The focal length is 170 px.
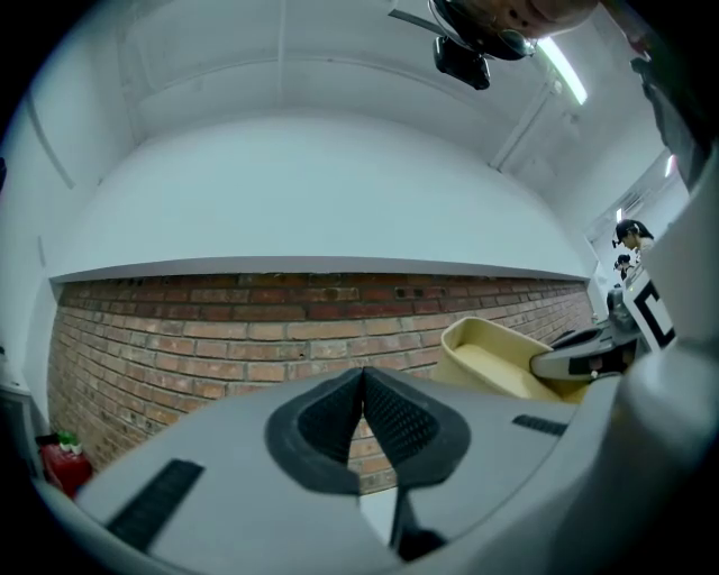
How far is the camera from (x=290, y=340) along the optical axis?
1.494 feet

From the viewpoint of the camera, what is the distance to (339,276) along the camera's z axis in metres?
0.569

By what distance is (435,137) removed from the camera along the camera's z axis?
121.8 cm

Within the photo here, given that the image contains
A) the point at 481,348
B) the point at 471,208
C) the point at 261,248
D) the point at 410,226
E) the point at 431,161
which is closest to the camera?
the point at 481,348

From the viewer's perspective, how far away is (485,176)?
3.492ft

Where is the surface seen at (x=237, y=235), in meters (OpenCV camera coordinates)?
(-0.344, -0.144, 0.402)

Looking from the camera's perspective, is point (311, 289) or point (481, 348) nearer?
point (481, 348)

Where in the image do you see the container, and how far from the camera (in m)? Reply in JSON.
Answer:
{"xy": [494, 362], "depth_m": 0.173}

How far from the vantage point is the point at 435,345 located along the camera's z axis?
0.534 m

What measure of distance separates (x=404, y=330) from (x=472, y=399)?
1.611 ft

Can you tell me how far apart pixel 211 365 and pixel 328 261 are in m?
0.462

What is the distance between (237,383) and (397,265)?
580 millimetres

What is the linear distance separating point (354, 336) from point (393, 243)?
12.01 inches

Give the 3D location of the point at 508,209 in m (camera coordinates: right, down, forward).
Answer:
(1.021, -0.539, 0.898)

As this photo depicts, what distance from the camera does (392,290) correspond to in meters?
0.589

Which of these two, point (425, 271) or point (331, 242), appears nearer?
point (331, 242)

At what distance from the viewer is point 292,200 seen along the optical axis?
492mm

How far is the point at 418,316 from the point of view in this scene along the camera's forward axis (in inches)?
22.32
